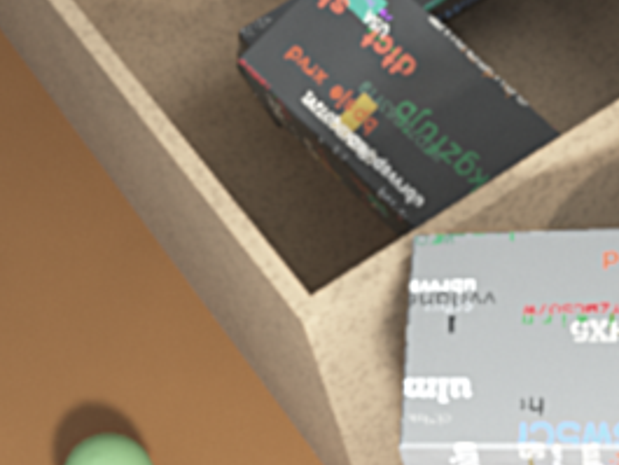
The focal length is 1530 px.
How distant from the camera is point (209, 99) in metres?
0.78

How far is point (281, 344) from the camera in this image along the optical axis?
56.5 centimetres

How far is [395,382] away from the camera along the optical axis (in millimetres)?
553

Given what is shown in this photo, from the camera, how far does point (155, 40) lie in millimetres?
809

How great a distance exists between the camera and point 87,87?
0.65 m

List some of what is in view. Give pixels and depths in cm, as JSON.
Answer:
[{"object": "box", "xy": [538, 442], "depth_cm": 43.3}]

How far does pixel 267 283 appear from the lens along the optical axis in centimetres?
51.5

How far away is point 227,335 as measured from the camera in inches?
27.51

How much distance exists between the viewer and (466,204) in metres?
0.51
